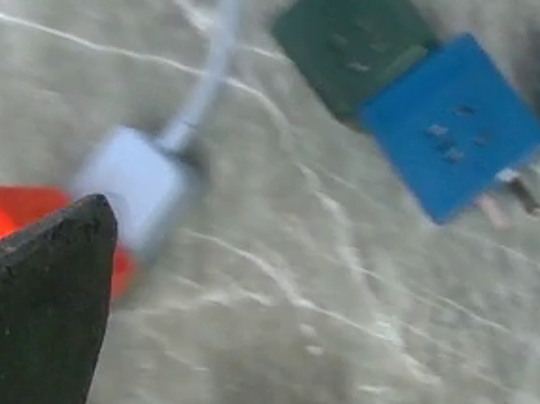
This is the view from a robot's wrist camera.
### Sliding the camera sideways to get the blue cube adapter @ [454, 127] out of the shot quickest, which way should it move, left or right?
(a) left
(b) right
a

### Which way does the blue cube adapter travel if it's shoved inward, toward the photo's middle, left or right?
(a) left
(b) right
a

